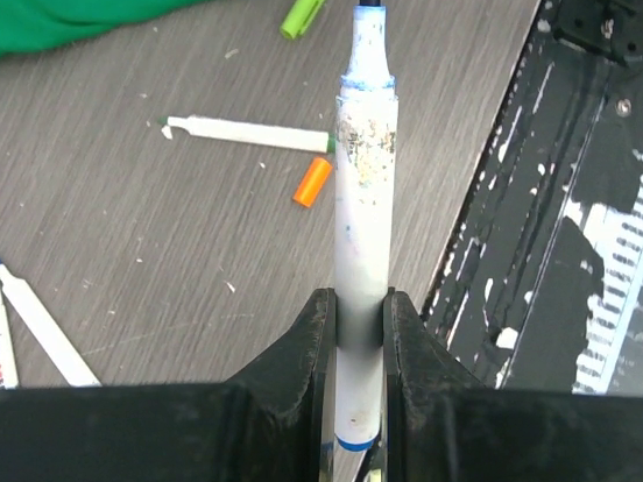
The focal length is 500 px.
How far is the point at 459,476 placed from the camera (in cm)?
3.0

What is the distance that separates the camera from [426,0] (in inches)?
13.25

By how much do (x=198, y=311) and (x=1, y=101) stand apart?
17.7 cm

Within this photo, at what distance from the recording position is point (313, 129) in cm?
32.5

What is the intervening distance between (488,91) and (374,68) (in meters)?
0.251

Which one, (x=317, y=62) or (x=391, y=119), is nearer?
(x=391, y=119)

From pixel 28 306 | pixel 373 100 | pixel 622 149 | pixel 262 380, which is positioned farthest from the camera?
pixel 622 149

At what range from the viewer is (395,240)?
1.043 ft

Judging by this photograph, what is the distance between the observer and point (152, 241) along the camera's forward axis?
0.316 meters

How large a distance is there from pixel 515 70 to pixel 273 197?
18.7 centimetres

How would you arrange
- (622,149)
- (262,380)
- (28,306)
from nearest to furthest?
(262,380)
(28,306)
(622,149)

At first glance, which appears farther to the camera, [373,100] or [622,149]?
[622,149]

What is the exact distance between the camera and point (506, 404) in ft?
0.108

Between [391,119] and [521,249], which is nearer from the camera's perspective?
[391,119]

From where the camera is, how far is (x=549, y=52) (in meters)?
0.333

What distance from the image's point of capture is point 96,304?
0.311 metres

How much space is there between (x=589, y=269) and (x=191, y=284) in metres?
0.254

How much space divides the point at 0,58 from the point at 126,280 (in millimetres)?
159

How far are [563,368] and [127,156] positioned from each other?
304 millimetres

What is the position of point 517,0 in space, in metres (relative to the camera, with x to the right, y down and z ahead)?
(0.136, -0.167, 0.338)

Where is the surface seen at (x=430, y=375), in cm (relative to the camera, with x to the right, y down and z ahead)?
(1.8, 2.3, 8.3)

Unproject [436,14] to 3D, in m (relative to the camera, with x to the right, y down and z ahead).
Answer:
(0.078, -0.153, 0.336)

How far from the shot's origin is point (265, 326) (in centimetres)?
31.1
